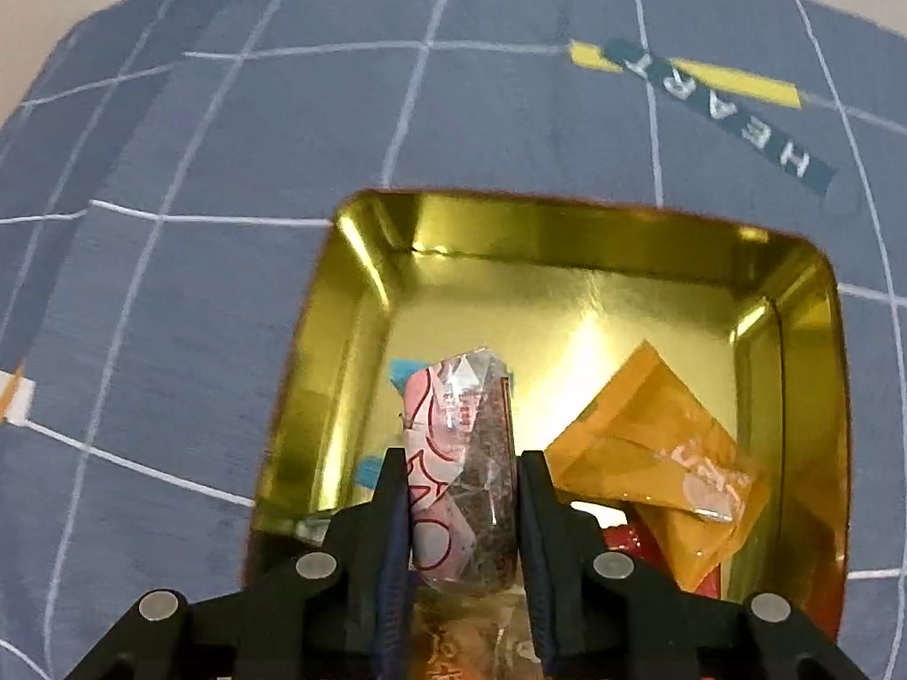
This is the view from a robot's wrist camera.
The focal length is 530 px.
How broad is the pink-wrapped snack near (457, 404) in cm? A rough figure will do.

2 cm

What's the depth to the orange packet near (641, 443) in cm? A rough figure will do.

15 cm

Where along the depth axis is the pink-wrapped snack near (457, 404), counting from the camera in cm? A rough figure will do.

11 cm

